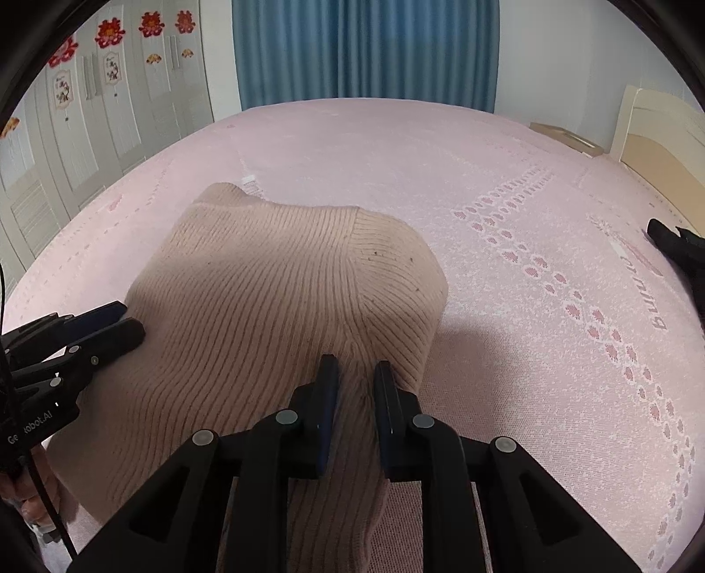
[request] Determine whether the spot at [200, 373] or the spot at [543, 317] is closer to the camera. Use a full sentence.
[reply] Comparing how far the spot at [200, 373] and the spot at [543, 317] are from the camera, the nearer is the spot at [200, 373].
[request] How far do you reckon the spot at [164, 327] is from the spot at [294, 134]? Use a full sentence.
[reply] Taking depth into account, the spot at [164, 327] and the spot at [294, 134] are 57.0 cm apart.
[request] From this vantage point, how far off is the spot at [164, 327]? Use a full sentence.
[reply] The distance between the lens and the spot at [164, 327] is 12.4 cm.
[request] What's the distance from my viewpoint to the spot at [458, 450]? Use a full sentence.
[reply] The spot at [458, 450] has a depth from the camera of 6.1 cm.
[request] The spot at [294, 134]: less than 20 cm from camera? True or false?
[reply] false
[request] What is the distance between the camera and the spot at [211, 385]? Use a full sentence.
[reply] The picture puts the spot at [211, 385] at a depth of 10.5 cm.
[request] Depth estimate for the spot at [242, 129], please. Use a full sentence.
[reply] The camera sees the spot at [242, 129] at a depth of 66.6 cm.
